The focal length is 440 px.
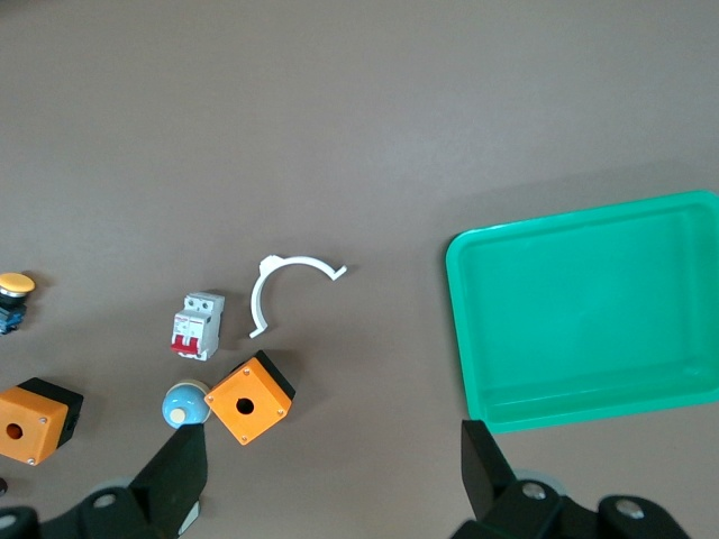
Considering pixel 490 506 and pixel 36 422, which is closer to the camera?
pixel 490 506

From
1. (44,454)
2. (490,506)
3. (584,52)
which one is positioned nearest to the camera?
(490,506)

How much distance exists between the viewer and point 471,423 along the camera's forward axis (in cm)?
14.3

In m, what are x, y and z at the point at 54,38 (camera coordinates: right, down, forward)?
(-0.378, -0.286, 0.529)

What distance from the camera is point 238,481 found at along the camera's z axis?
1.999 feet

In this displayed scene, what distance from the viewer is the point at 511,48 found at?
0.511 meters

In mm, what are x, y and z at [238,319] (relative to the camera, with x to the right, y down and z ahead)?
(-163, 64, 574)

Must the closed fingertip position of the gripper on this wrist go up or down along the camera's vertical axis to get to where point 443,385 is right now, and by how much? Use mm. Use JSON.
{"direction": "down", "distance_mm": 92}

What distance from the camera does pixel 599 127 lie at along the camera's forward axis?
0.520 metres

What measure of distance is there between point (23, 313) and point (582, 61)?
2.556 ft

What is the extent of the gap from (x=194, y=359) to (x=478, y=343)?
377 mm

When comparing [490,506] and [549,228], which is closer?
[490,506]

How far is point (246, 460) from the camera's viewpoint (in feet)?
1.982

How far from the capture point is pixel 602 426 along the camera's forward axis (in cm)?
57.5

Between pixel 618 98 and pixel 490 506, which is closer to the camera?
pixel 490 506

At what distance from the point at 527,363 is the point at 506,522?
1.679ft

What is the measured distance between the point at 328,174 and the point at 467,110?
186mm

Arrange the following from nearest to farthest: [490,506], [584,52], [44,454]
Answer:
1. [490,506]
2. [584,52]
3. [44,454]

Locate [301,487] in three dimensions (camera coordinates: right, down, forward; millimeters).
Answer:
(-85, 304, 607)

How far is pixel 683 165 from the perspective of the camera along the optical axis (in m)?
0.523

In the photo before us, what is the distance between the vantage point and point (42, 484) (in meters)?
0.622

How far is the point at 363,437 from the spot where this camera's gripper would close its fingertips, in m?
0.460

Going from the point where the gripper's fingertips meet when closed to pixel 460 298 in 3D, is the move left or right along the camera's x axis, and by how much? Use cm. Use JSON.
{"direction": "right", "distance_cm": 13.0}

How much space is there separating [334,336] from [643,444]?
1.438ft

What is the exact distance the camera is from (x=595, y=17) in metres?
0.502

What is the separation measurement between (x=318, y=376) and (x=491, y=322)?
23.8 centimetres

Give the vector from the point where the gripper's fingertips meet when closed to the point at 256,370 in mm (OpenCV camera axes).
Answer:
(-118, 61, 366)
